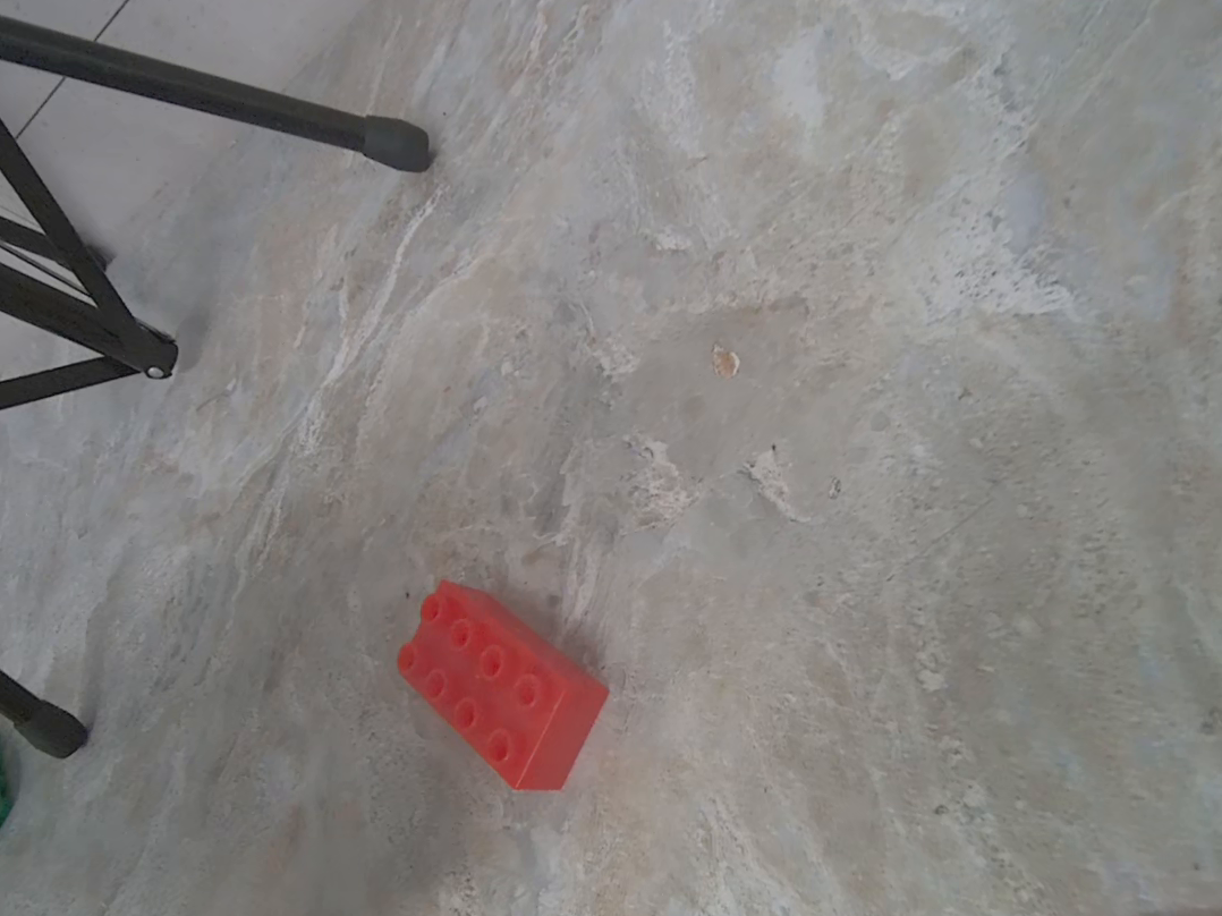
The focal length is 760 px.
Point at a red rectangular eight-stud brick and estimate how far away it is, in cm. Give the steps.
Location: (493, 678)
Edge pixels: (419, 626), (577, 752)
Span in the image = sqrt((577 - 419)^2 + (752 - 626)^2) = 202 px
Physical span ≈ 6.3 cm
Depth = focal length * physical span / span in the image = 760 * 6.3 / 202 = 23.7 cm
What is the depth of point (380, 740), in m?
0.267
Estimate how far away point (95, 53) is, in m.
0.269
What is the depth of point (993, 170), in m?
0.201
